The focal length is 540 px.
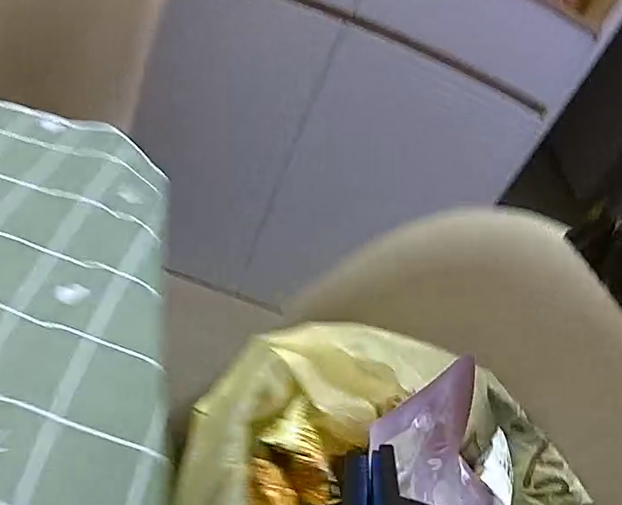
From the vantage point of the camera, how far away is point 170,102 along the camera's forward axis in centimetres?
107.0

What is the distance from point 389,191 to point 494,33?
1.313 feet

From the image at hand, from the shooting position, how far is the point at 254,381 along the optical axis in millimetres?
223

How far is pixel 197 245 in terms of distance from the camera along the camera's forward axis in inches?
50.87

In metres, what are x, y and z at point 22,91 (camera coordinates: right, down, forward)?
(-0.443, -0.262, 0.717)

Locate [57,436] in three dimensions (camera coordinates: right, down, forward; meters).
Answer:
(-0.120, 0.080, 0.218)

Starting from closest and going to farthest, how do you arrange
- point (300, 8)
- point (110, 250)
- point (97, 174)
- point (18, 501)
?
point (18, 501)
point (110, 250)
point (97, 174)
point (300, 8)

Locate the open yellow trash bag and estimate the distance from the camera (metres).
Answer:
[237,411], 0.206 metres

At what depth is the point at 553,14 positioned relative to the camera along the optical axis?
0.852 metres

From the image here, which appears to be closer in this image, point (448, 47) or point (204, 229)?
point (448, 47)

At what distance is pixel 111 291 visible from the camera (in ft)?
0.956

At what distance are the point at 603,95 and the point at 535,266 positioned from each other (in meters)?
2.773

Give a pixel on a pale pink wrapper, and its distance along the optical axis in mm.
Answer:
[438,424], 142 mm

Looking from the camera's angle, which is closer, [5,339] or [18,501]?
[18,501]

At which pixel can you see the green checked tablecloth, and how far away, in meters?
(1, 306), 0.257 meters

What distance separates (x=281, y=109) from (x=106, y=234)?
2.576 feet

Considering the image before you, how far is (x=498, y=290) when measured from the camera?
12.42 inches

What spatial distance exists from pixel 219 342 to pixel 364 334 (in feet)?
3.532

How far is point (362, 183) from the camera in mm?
1130

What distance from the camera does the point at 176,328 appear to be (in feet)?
4.203
